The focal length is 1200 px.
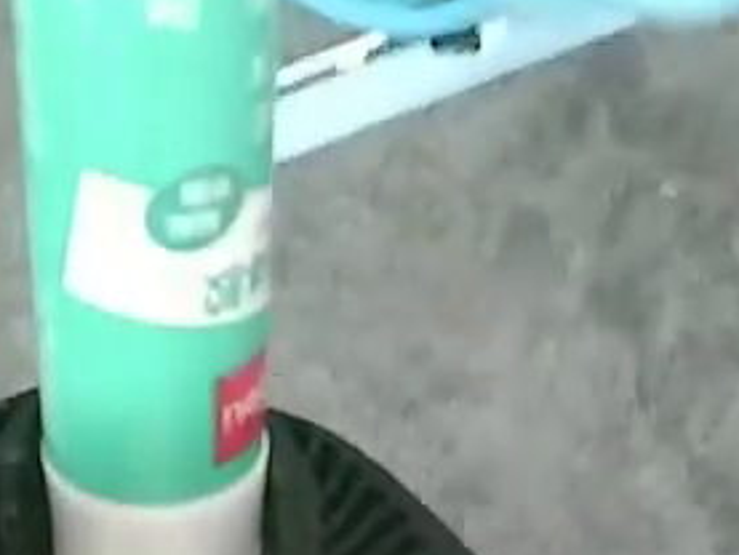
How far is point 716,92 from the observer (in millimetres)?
222

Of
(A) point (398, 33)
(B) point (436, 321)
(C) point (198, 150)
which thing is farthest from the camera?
(B) point (436, 321)

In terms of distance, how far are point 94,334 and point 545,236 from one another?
0.136 meters

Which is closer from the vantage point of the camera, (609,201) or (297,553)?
(297,553)

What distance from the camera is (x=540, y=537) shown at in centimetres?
25.8

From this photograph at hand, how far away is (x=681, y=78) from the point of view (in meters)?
0.220

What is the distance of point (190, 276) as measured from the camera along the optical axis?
0.105 metres

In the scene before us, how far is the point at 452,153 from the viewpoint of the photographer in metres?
0.221

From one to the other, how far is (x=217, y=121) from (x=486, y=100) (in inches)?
4.91

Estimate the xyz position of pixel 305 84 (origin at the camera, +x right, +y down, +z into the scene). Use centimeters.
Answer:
(-1.1, -3.4, 21.0)

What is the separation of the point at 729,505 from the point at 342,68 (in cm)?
12.4

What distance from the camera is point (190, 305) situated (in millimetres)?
106

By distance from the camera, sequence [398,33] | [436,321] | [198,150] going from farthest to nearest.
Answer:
[436,321], [398,33], [198,150]

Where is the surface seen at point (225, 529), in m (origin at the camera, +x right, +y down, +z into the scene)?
(-0.015, 0.026, 0.122)

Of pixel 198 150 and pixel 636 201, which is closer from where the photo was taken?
pixel 198 150

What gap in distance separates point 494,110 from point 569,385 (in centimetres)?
5.9

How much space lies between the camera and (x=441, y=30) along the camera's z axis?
205 mm

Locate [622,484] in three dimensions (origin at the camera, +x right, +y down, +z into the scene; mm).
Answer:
(51, 42, 254)

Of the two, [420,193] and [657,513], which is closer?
[420,193]

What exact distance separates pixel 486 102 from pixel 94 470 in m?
0.124

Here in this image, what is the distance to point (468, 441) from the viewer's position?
247mm

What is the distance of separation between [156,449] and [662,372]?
0.153 m

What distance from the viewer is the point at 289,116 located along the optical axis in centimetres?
20.9
